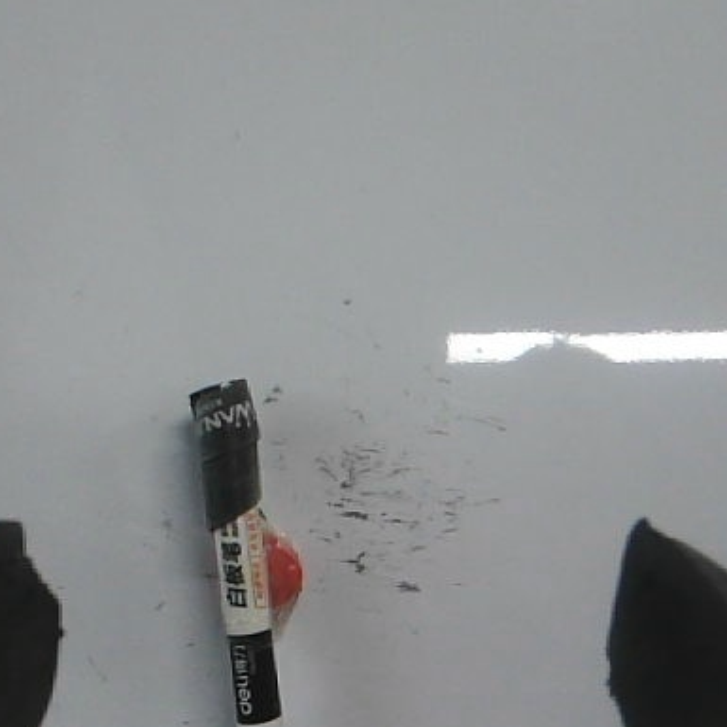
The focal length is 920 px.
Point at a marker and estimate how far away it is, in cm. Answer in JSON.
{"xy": [223, 412], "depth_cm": 29.6}
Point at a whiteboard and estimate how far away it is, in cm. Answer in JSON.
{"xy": [44, 204], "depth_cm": 32.9}
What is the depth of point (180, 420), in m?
0.326
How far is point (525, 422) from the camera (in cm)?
32.1
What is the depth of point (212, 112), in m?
0.326
